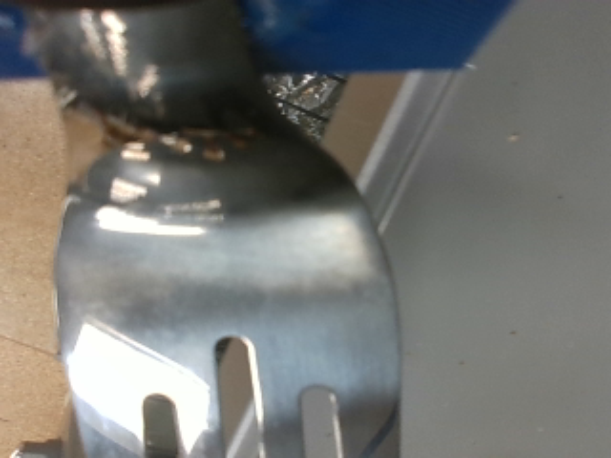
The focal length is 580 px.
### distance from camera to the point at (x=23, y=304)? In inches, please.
Its depth is about 16.1 inches.

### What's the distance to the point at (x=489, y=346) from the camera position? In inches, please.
About 6.8 inches from the camera.

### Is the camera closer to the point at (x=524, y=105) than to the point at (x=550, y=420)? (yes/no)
yes

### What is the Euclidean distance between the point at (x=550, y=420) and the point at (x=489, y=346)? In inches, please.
Approximately 1.6 inches.

